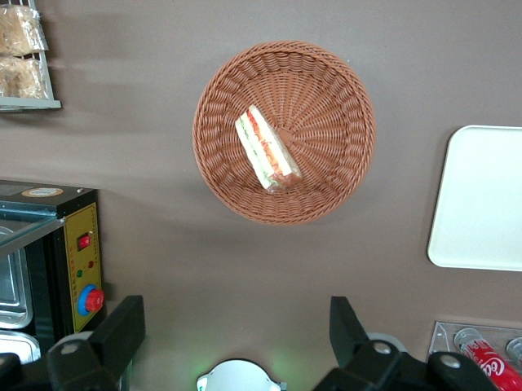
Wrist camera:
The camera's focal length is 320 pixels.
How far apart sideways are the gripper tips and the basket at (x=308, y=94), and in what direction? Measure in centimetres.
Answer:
Taken left-right from the claw, the basket at (x=308, y=94) is located 9.0 cm to the right.
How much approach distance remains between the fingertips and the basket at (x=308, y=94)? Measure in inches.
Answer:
The along-axis distance from the fingertips to the basket at (x=308, y=94) works out to 15.5 in.
